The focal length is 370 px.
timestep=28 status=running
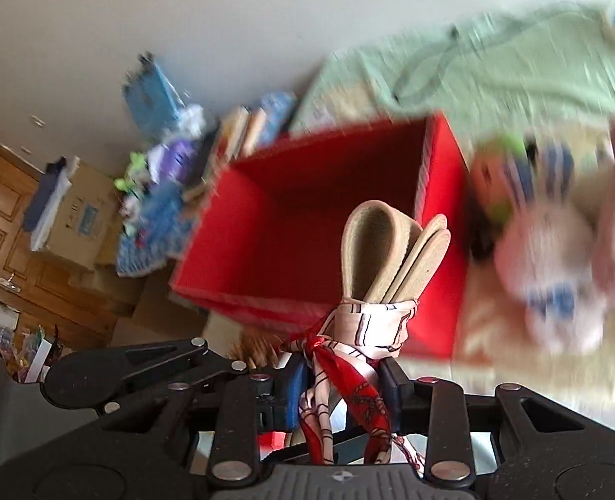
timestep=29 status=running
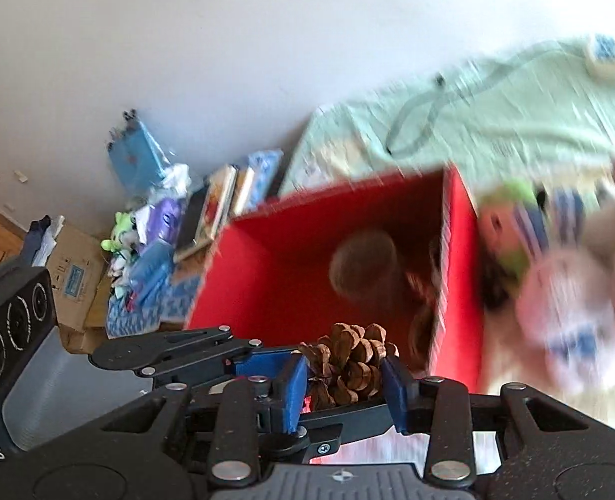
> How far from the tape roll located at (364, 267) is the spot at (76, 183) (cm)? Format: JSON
{"estimate_cm": 138.2}
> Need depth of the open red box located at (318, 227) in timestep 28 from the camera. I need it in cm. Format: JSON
{"estimate_cm": 42.6}
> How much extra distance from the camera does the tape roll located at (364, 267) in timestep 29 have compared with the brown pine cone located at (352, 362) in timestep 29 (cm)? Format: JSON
{"estimate_cm": 27.4}
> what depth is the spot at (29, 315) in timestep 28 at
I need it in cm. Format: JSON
{"estimate_cm": 190.2}
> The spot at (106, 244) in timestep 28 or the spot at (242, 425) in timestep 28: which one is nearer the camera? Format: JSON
{"estimate": "spot at (242, 425) in timestep 28"}
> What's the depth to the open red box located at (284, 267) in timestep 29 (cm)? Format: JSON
{"estimate_cm": 52.3}
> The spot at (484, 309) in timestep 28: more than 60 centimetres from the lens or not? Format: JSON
{"estimate": false}
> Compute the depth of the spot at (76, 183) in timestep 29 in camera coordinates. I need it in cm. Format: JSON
{"estimate_cm": 130.0}
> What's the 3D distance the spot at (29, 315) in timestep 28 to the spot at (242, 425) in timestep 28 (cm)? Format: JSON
{"estimate_cm": 260.3}
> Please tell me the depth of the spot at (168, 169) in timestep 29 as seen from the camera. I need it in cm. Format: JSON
{"estimate_cm": 94.3}
